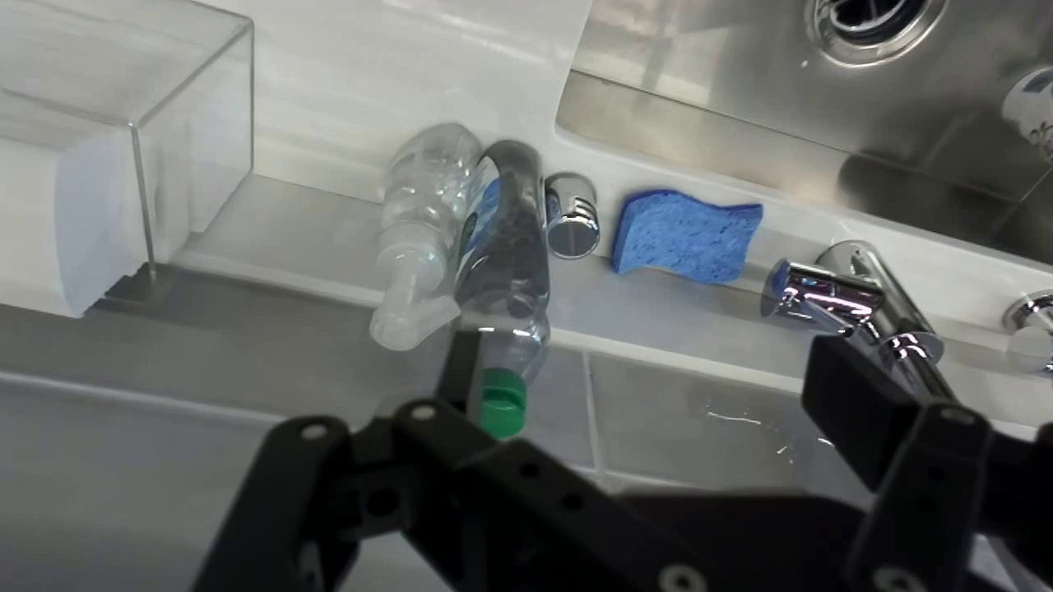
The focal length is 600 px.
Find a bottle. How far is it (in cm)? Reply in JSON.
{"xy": [433, 163], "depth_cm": 40.3}
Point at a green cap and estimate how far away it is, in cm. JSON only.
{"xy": [503, 418], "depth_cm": 28.4}
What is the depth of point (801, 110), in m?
0.608
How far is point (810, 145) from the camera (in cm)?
62.4
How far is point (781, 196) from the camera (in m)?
0.476
